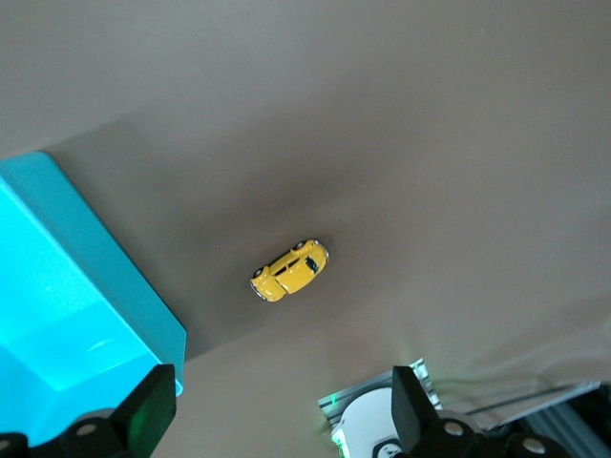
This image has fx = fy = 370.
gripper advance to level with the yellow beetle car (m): 0.313
